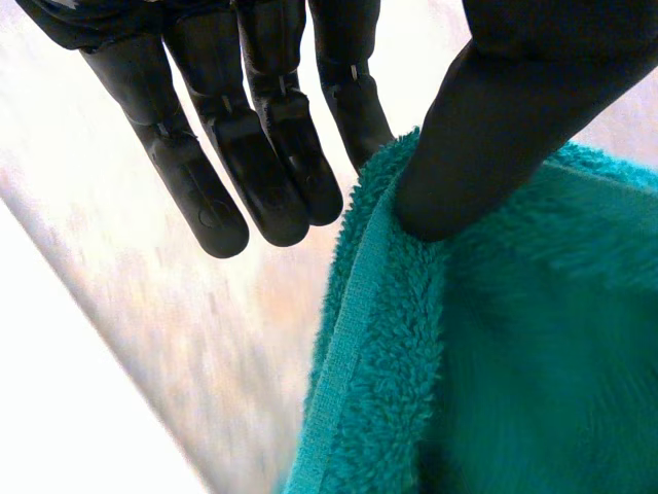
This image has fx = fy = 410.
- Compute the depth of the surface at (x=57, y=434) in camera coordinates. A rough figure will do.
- 43 centimeters.
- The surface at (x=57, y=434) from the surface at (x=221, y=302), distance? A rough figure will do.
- It comes to 22 centimeters.
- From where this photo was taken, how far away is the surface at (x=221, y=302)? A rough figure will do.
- It's 46 centimeters away.
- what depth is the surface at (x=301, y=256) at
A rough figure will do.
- Close to 46 centimeters.
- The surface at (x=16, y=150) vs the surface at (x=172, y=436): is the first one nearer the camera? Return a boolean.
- False
